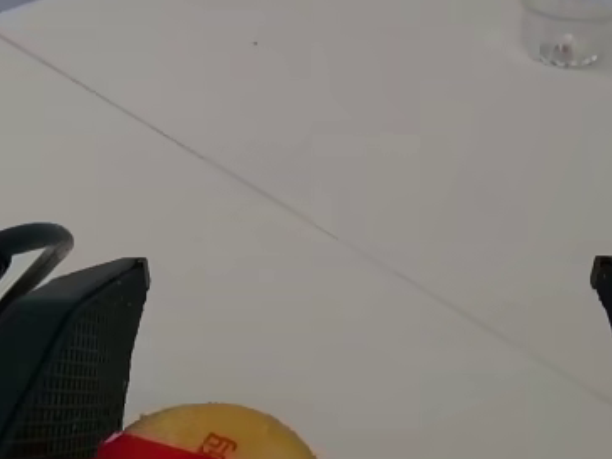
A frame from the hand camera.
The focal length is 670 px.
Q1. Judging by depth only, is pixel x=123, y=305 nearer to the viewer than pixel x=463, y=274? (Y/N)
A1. Y

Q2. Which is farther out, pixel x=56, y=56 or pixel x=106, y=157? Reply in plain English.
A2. Pixel x=56, y=56 is further.

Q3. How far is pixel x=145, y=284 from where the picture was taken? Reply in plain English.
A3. Somewhere near 10.4 centimetres.

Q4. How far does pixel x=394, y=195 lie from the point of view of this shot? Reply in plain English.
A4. The depth is 38.9 centimetres.

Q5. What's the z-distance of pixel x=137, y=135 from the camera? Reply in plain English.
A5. That's 44.0 centimetres.

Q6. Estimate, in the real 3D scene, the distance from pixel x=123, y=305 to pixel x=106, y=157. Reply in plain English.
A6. My estimate is 34.9 centimetres.

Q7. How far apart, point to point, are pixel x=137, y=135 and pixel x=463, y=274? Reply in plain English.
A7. approx 23.2 centimetres

